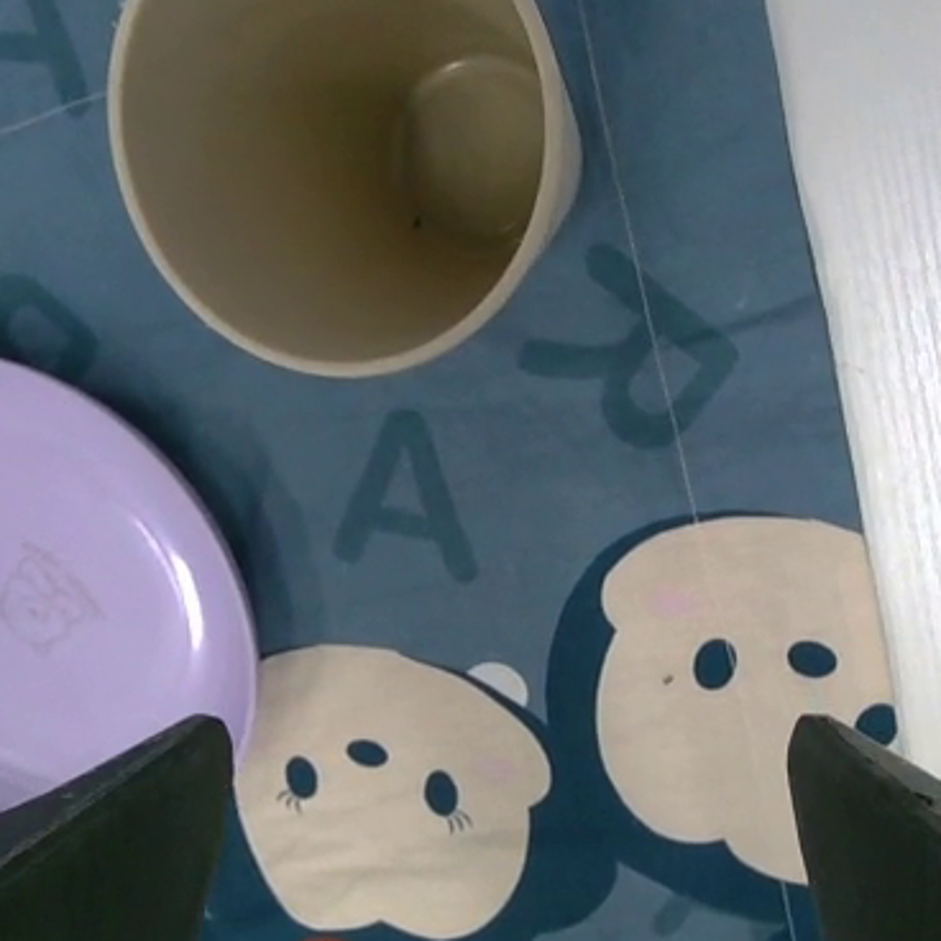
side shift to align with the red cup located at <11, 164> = no red cup visible
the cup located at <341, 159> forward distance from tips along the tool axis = 17.9 cm
